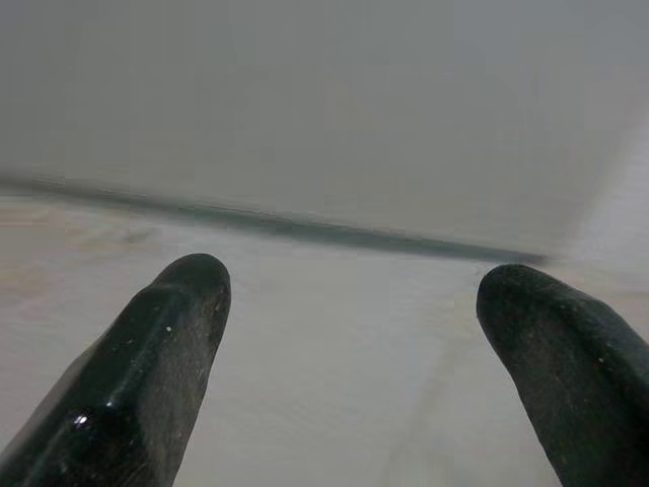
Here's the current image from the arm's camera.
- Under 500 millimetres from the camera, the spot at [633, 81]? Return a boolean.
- true
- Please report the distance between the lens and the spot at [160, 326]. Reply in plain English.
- The depth at the spot at [160, 326] is 64 millimetres.
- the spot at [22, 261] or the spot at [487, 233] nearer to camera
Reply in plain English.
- For the spot at [22, 261] versus the spot at [487, 233], closer to the camera is the spot at [22, 261].
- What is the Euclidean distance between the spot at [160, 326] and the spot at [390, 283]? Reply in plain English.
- The estimated distance from the spot at [390, 283] to the spot at [160, 326] is 190 millimetres.
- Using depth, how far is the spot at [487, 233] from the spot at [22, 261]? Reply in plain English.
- The Euclidean distance from the spot at [487, 233] to the spot at [22, 261] measures 238 millimetres.
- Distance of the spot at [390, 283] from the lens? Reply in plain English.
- The distance from the camera to the spot at [390, 283] is 243 millimetres.
